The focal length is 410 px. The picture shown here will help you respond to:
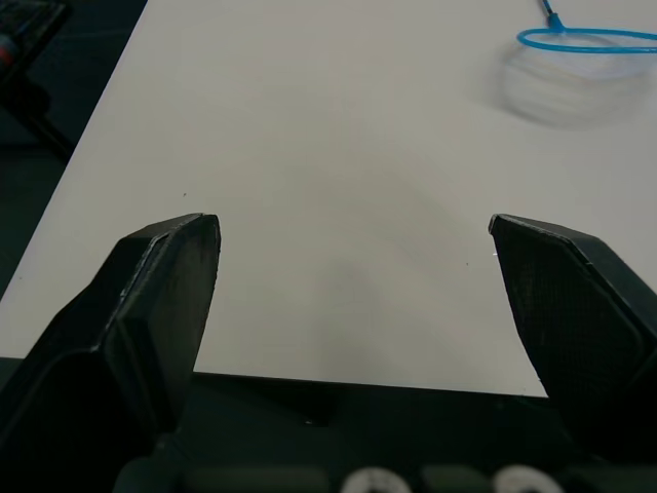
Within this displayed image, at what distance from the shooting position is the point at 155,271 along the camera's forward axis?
6.3 cm

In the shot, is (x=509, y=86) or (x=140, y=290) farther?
(x=509, y=86)

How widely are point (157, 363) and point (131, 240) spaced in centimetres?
2.2

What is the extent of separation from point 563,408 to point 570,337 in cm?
1.3

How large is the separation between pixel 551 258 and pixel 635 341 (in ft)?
0.07

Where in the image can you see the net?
(590, 41)

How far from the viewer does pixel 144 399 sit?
0.06 m

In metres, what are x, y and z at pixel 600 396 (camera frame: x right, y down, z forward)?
(0.042, 0.023, 0.061)

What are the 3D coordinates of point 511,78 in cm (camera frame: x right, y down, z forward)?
(9.5, -8.5, 20.3)

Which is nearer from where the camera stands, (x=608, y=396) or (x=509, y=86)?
(x=608, y=396)

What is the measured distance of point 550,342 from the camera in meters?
0.07

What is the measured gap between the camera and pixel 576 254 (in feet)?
0.22

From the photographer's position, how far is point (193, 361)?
3.10 inches

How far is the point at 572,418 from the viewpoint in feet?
0.22

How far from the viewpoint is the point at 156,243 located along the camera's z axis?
68 millimetres

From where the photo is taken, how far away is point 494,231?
9.9 cm
